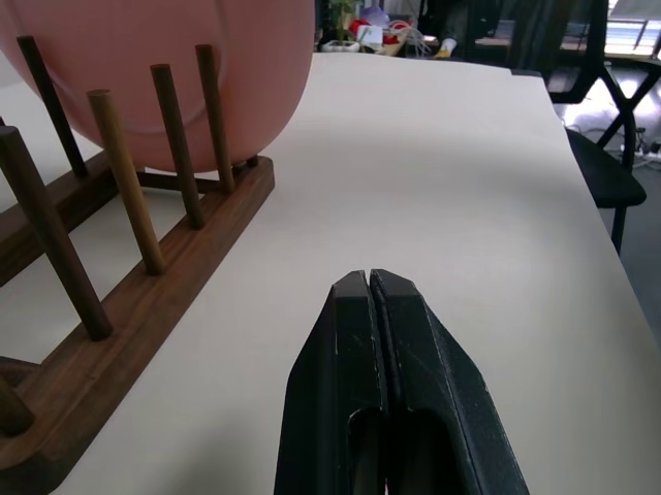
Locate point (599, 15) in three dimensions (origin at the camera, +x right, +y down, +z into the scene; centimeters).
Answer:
(88.3, -76.5, 131.9)

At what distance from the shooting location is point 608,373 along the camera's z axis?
16.5cm

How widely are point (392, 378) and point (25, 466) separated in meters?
0.118

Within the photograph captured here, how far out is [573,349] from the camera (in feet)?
0.572

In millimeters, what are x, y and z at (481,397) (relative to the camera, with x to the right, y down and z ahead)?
(24, 23, 63)

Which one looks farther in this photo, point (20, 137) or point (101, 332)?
point (101, 332)

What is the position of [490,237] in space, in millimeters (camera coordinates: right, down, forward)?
(94, -6, 239)

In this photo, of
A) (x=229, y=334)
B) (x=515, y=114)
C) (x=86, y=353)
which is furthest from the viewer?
(x=515, y=114)

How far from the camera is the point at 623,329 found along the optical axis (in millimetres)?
185

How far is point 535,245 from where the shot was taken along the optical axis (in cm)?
23.4

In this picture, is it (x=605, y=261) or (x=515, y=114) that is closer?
(x=605, y=261)

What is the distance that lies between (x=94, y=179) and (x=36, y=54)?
0.072 metres

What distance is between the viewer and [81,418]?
5.16 inches

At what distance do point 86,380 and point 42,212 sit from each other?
5.8 cm

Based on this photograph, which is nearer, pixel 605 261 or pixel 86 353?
pixel 86 353

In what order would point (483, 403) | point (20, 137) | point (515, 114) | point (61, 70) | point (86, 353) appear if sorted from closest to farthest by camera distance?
1. point (483, 403)
2. point (20, 137)
3. point (86, 353)
4. point (61, 70)
5. point (515, 114)

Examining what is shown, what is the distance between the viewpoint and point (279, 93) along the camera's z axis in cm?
21.4

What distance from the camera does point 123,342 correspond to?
5.88 inches

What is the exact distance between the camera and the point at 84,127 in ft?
0.795

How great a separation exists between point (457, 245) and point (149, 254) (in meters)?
0.160

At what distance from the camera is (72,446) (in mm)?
129

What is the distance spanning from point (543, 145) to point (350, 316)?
34.8cm

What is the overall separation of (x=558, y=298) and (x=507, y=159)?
16.4 cm
